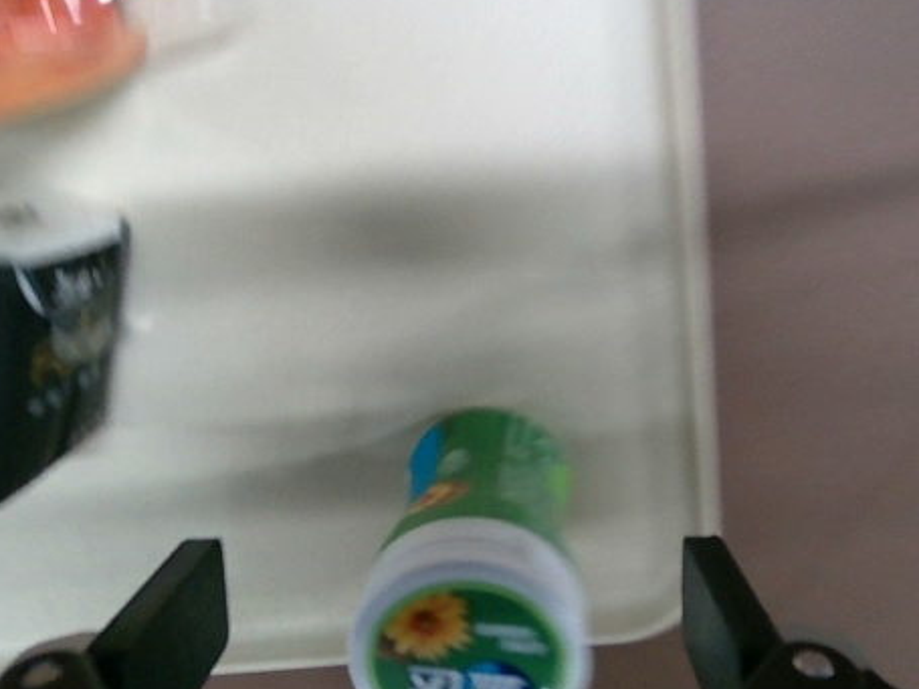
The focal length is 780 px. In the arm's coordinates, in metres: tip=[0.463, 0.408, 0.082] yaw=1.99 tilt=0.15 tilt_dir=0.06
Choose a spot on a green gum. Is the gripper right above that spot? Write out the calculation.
Green gum: at (471, 591)
Going straight down, the gripper lands at: (494, 371)
Offset right in the image ≈ 0.000 m
Offset up in the image ≈ -0.017 m
Image right, in the arm's axes = (cos(yaw), sin(yaw)) = (cos(1.99), sin(1.99)) = (-0.407, 0.913)
Image up, in the arm's axes = (-sin(yaw), cos(yaw)) = (-0.913, -0.407)
Move = offset right · image right + offset up · image up = 0.000 · (-0.407, 0.913) + (-0.017) · (-0.913, -0.407) = (0.016, 0.007) m
New position = tip + move = (0.463, 0.408) + (0.016, 0.007) = (0.479, 0.415) m
Length of the move = √(0.016² + 0.007²) = 0.017 m
Lined up (within 0.02 m)? 0.017 < 0.02, so yes
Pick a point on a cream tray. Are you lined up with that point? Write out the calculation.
Cream tray: at (421, 97)
Going straight down, the gripper lands at: (494, 371)
Offset right in the image ≈ -0.018 m
Offset up in the image ≈ 0.084 m
Image right, in the arm's axes = (cos(yaw), sin(yaw)) = (cos(1.99), sin(1.99)) = (-0.407, 0.913)
Image up, in the arm's axes = (-sin(yaw), cos(yaw)) = (-0.913, -0.407)
Move = offset right · image right + offset up · image up = -0.018 · (-0.407, 0.913) + 0.084 · (-0.913, -0.407) = (-0.069, -0.051) m
New position = tip + move = (0.463, 0.408) + (-0.069, -0.051) = (0.394, 0.357) m
Length of the move = √((-0.069)² + (-0.051)²) = 0.086 m
Lined up (within 0.02 m)? 0.086 ≥ 0.02, so no
